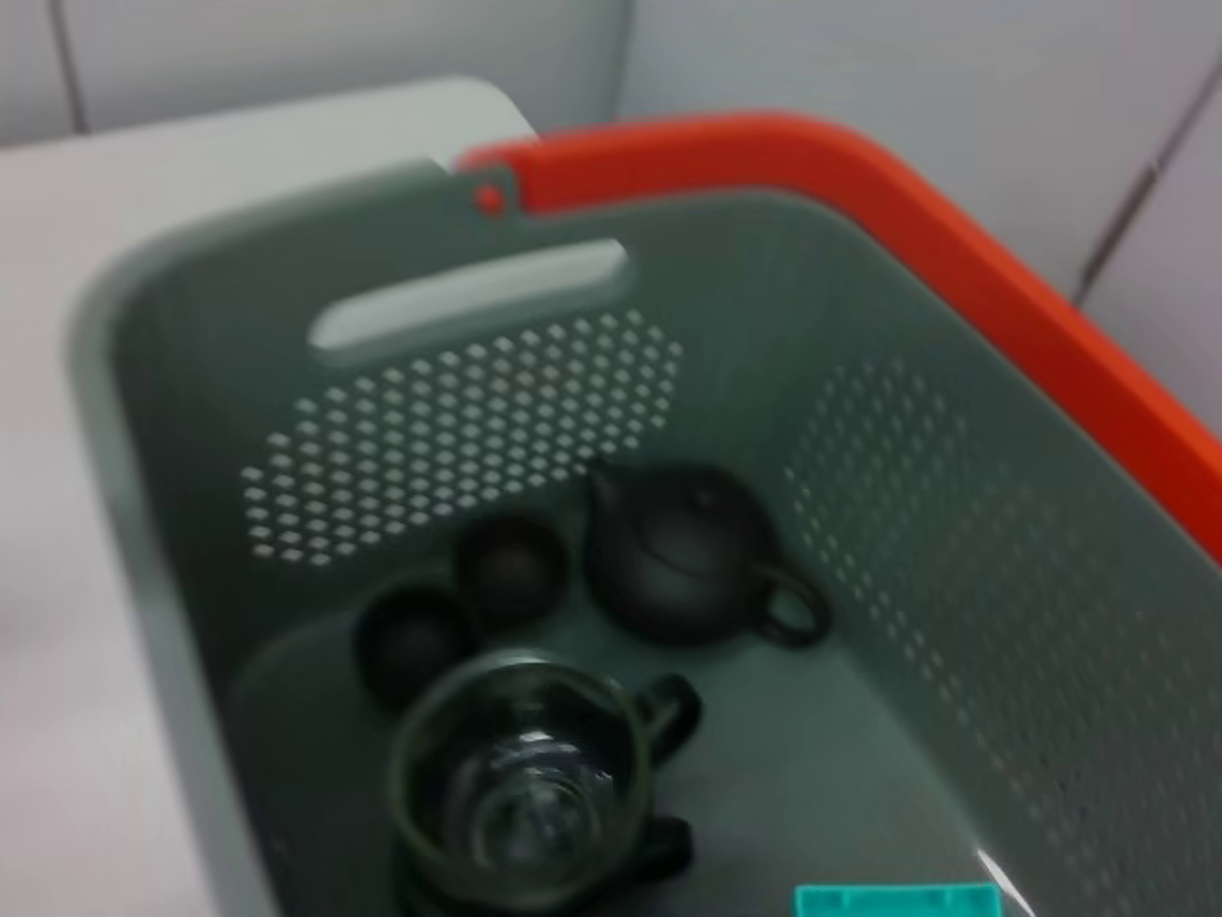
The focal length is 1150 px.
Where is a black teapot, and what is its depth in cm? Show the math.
Pixel: (684, 564)
Endpoints: (584, 550), (781, 559)
Size in the image = √((781 - 584)² + (559 - 550)²) = 197 px
Real size ≈ 8.0 cm
Distance = focal length · real size / size in the image = 1150 · 8.0 / 197 = 46.7 cm
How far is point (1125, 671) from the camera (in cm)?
37.4
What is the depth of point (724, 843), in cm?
42.7
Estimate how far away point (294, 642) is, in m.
0.445
